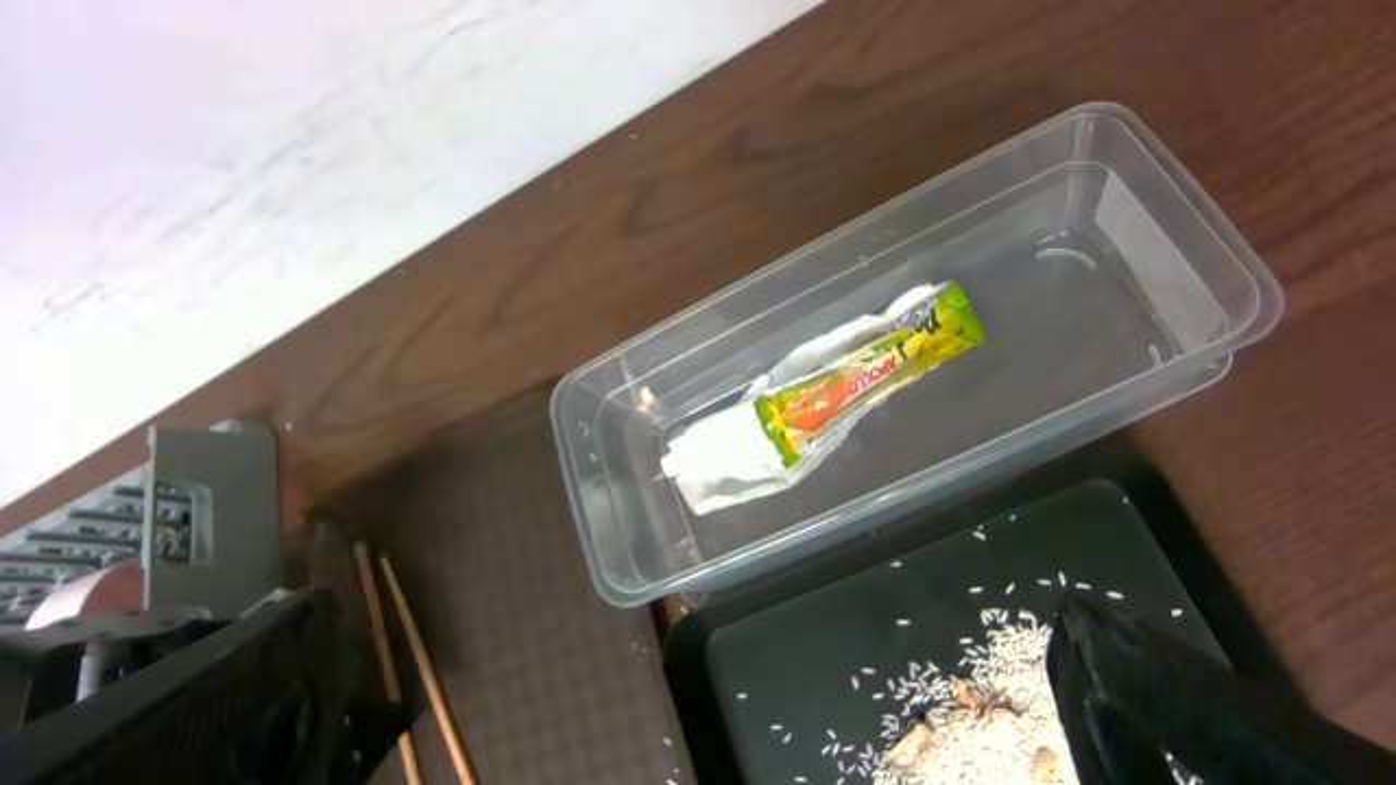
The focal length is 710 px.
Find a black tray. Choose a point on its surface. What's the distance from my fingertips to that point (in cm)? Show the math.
Where the fingertips would meet: at (689, 649), depth: about 9.5 cm
Black tray: at (768, 653), depth: about 41.0 cm
Ahead = object depth - fingertip depth = 41.0 - 9.5 = 31.5 cm
Right of the fingertips: about 4.5 cm
Down from the fingertips: about 11.8 cm
Total distance = sqrt(ahead^2 + right^2 + down^2) = sqrt(31.5^2 + 4.5^2 + 11.8^2) = 33.9 cm
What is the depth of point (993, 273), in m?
0.416
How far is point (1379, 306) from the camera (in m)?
0.344
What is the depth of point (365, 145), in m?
0.519
